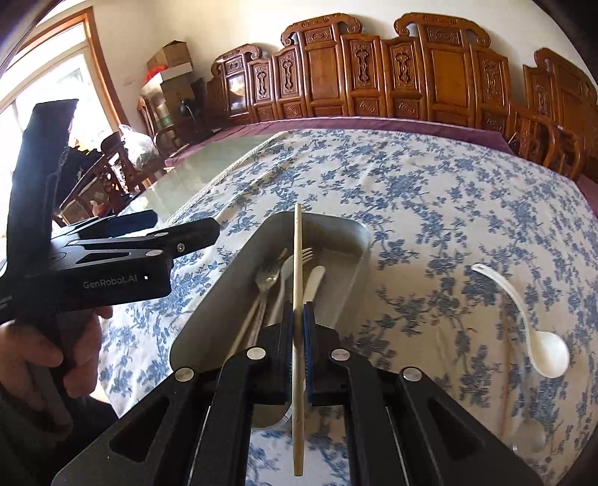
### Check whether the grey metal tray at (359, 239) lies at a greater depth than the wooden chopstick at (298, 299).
yes

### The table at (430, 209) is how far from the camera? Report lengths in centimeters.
The camera sees the table at (430, 209) at a depth of 28.9 cm.

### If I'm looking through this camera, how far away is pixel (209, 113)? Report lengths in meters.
Pixel (209, 113) is at a depth of 1.609 m.

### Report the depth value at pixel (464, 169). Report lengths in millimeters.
Seen from the camera, pixel (464, 169) lies at a depth of 350 mm.

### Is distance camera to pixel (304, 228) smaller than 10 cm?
no

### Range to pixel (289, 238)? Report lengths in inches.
Pixel (289, 238) has a depth from the camera of 11.2 in.

